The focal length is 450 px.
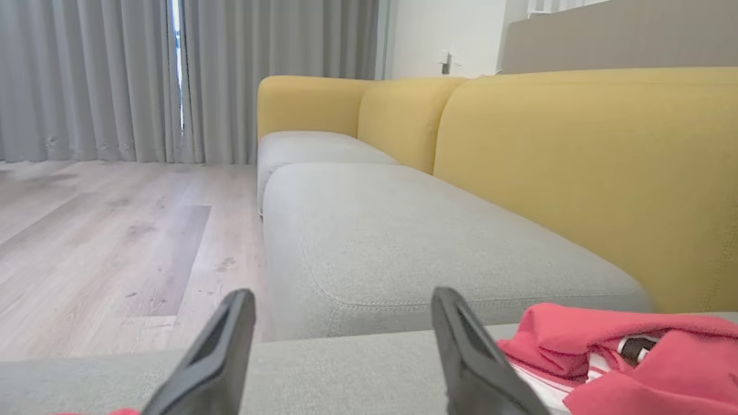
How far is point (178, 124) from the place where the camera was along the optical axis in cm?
336.1

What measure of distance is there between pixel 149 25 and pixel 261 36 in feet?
2.544

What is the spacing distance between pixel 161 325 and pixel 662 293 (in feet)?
3.546

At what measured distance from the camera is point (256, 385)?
0.321 m

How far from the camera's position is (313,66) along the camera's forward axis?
352.3cm

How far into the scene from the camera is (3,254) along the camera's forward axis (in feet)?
4.693

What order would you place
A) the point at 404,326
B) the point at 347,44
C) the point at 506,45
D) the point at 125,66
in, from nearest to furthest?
the point at 404,326, the point at 506,45, the point at 125,66, the point at 347,44

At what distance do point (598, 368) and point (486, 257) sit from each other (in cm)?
40.4

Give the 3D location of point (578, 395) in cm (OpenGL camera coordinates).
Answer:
(13.4, -11.9, -27.6)

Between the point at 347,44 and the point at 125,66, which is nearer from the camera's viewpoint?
the point at 125,66

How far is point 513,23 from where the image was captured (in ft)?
6.055

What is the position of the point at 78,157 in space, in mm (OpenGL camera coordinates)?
(-2143, 378, -3215)

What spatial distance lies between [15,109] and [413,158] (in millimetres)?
2958

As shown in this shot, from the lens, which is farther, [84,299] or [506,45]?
[506,45]

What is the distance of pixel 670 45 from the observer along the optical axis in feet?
3.806

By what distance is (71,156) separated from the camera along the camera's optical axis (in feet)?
10.508

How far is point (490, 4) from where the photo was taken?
1.967 metres

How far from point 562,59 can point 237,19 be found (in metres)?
2.521

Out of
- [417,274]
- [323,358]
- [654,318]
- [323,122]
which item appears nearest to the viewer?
[654,318]

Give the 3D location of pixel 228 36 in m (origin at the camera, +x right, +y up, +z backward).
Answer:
(-1.014, 1.228, -3.321)

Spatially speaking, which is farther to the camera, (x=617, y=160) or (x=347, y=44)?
(x=347, y=44)

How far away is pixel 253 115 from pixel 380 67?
1027 mm

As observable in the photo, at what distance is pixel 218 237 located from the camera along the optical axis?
5.797 ft
